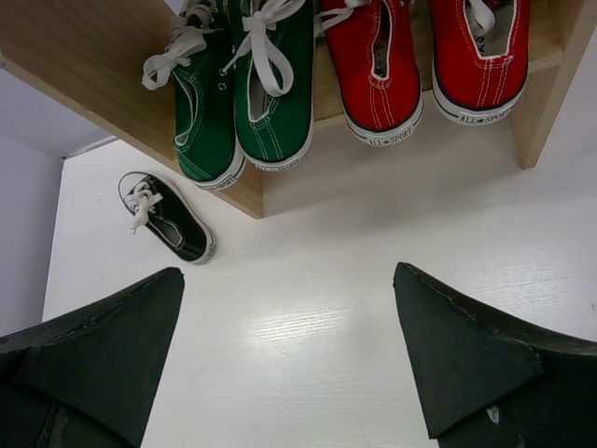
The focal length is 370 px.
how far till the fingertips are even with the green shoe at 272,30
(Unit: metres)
approximately 0.224 m
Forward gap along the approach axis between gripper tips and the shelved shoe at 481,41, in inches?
approximately 6.7 in
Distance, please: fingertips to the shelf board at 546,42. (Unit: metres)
approximately 0.283 m
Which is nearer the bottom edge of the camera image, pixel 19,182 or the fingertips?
the fingertips
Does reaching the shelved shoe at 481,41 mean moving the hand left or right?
right
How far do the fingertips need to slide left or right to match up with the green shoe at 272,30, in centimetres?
left: 1.5 cm
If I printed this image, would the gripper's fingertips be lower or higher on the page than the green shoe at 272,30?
lower
